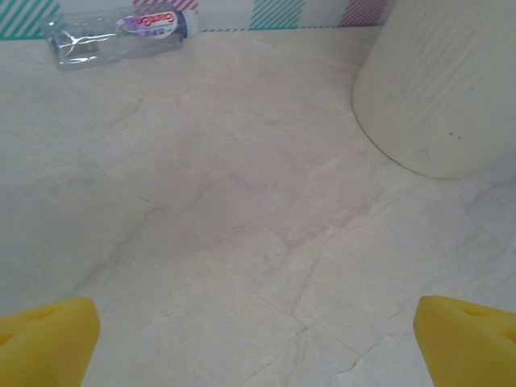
How do I get my jaws over to the bottle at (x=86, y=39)? Need all three directions.
left 20.1 centimeters, up 7.4 centimeters, forward 35.4 centimeters
